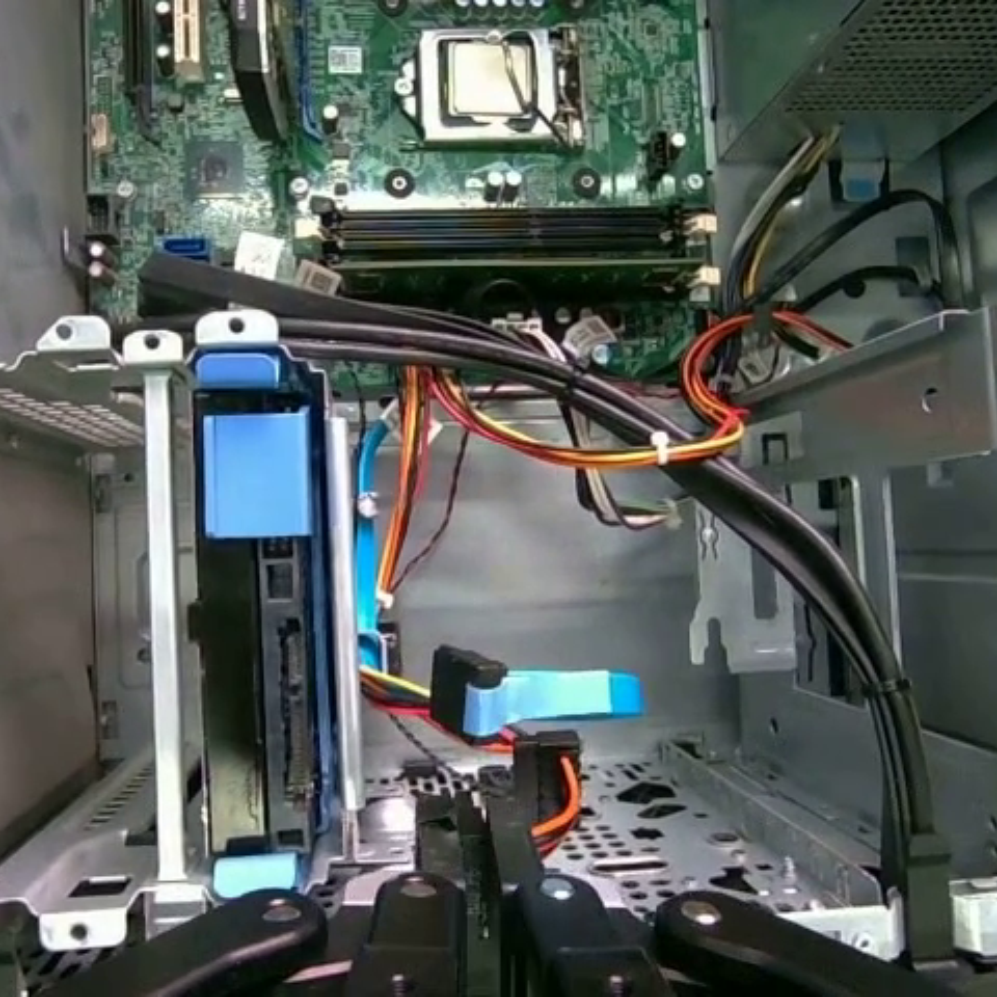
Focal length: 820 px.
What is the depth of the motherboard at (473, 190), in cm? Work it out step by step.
Physical size ≈ 24.4 cm
Opposite edges: (90, 190), (709, 190)
Size in the image = 709 - 90 = 619 px
Depth = focal length × physical size / size in the image = 820 × 24.4 / 619 = 32.3 cm
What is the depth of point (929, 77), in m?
0.283
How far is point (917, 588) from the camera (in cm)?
28.3
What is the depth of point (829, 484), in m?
0.330
